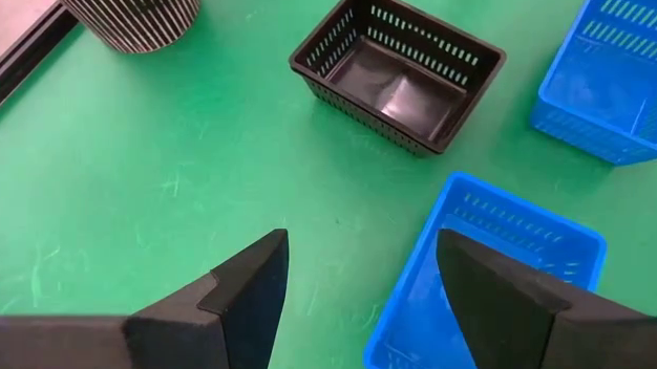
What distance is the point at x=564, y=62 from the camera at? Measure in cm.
34.3
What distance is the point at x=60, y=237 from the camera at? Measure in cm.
32.3
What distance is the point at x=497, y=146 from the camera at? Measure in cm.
32.2
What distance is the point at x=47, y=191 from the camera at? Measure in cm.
33.9
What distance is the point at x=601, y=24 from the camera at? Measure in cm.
32.8
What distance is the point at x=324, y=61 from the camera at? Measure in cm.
33.3
